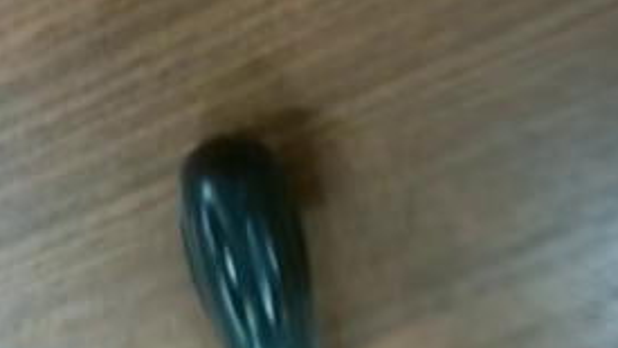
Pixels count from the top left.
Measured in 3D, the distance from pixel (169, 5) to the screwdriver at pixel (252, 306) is 6.2 cm.
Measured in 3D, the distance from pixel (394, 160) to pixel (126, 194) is 5.7 cm.
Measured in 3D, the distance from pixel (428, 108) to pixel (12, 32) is 8.7 cm.
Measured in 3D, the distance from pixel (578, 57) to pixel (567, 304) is 5.4 cm.
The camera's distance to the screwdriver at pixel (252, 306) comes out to 13.9 cm.
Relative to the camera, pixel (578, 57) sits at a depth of 15.2 cm.
